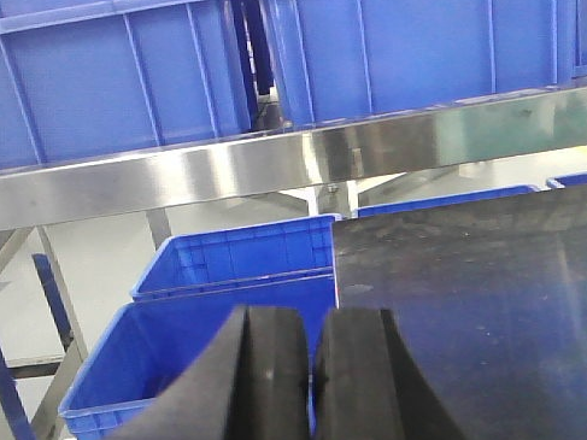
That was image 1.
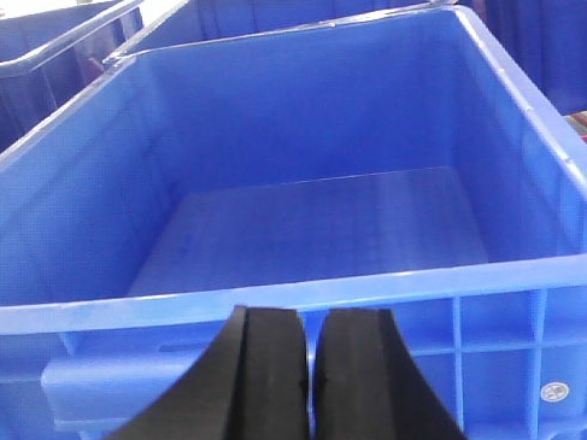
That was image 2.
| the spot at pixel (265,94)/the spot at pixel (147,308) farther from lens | The spot at pixel (265,94). |
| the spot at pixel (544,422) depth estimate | 9 inches. |
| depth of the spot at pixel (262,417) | 3 inches. |
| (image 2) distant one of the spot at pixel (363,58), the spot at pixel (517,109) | The spot at pixel (363,58). |
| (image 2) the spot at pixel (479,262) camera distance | 18 inches. |
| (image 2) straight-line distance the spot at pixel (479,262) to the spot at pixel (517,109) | 6 inches. |
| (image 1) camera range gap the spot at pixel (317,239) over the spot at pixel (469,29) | 32 inches. |
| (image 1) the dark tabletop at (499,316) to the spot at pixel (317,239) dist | 40 inches. |
